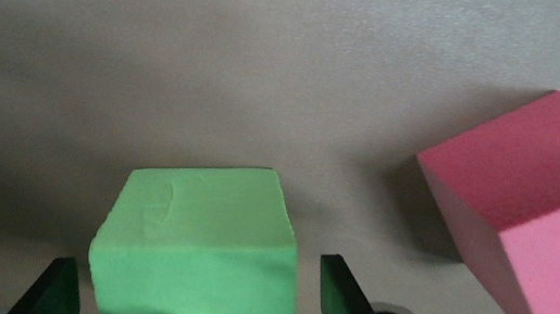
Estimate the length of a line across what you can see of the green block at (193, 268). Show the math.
True size ≈ 5.8 cm
Edge pixels: (90, 268), (295, 268)
Apparent size = 295 − 90 = 205 px
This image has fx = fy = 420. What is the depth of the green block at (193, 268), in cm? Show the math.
Distance from the camera = focal length × true size ÷ apparent size = 420 × 5.8 ÷ 205 = 11.9 cm
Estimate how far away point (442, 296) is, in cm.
18.7
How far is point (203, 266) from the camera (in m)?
0.117
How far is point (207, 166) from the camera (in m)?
0.175
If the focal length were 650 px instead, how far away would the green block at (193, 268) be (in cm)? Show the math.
Distance from the camera = focal length × true size ÷ apparent size = 650 × 5.8 ÷ 205 = 18.4 cm
